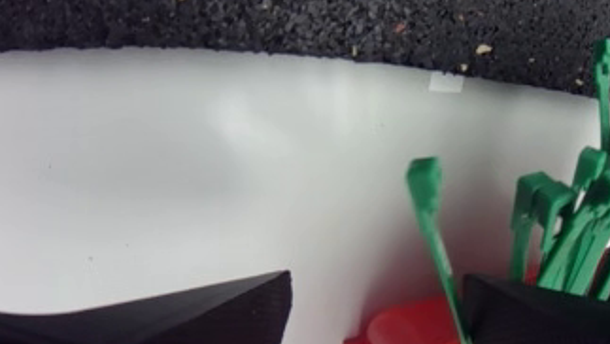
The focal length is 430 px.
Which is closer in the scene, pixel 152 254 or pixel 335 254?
pixel 152 254

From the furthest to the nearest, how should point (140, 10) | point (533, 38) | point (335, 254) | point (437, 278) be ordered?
point (437, 278) > point (335, 254) > point (533, 38) > point (140, 10)

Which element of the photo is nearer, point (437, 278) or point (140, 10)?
point (140, 10)

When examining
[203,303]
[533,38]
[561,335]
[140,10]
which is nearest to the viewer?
[561,335]

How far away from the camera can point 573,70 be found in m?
0.148

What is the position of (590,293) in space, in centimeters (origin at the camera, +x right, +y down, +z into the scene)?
(8.1, 3.6, 10.1)

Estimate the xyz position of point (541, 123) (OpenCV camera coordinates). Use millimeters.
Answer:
(104, -22, 169)

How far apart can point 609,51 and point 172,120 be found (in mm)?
134

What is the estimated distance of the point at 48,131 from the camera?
116mm

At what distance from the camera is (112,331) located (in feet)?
0.190

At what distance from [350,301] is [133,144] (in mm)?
109

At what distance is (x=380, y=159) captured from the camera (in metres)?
0.154

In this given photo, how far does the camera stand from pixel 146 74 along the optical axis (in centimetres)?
11.9

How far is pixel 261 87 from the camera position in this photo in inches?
5.16

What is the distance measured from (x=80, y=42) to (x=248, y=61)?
51 mm

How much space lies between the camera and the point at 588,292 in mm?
101

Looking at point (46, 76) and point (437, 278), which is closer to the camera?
point (46, 76)

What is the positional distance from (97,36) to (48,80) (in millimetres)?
24

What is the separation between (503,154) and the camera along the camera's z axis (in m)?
0.170

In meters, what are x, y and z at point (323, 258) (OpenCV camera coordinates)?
(0.007, 0.033, 0.164)

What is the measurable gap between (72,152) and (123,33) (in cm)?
4.2

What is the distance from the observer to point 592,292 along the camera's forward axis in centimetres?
10.1

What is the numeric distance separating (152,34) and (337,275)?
114 mm
